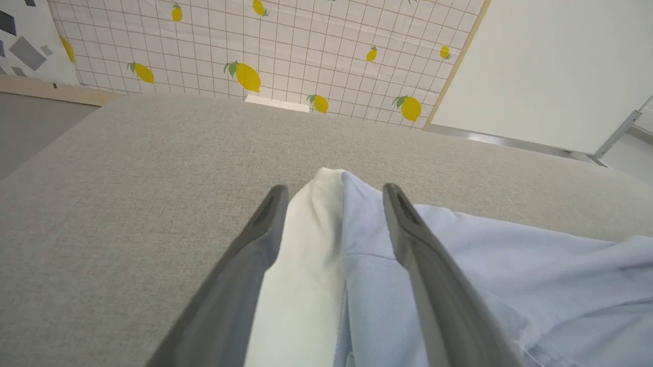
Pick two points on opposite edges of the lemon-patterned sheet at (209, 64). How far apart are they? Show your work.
Real size: about 127.2 cm
Edge pixels: (75, 64), (453, 64)
Size in the image = 453 - 75 = 378 px
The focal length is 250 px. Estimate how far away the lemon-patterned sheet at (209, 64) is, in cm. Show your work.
Depth = focal length * real size / size in the image = 250 * 127.2 / 378 = 84.1 cm
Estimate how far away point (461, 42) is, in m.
0.789
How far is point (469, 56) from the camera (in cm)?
98.0
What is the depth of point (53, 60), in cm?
77.6
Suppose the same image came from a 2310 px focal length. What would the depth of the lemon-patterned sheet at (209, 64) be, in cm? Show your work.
Depth = focal length * real size / size in the image = 2310 * 127.2 / 378 = 777.3 cm
